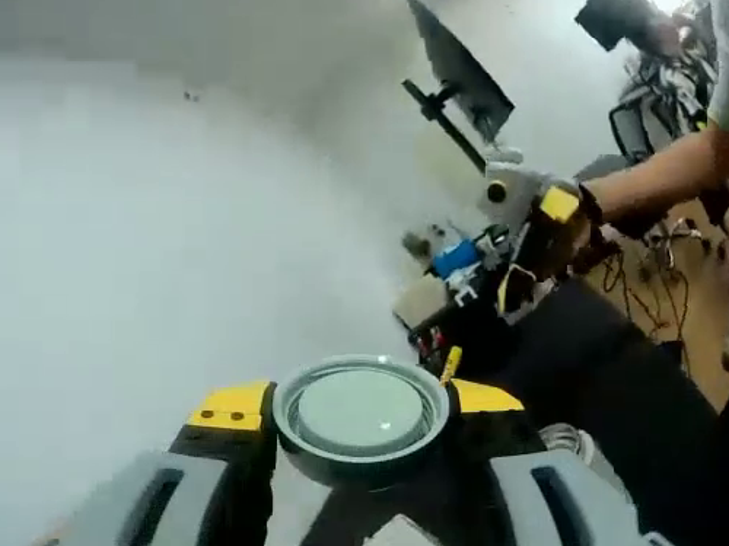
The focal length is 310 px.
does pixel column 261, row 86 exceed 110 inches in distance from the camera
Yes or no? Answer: no
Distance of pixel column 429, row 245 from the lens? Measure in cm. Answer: 237 centimetres
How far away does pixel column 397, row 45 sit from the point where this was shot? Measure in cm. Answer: 206 centimetres
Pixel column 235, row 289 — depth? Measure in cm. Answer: 79 centimetres
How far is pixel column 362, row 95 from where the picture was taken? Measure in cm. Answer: 226 centimetres
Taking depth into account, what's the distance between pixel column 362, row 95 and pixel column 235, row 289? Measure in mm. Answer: 2141 millimetres
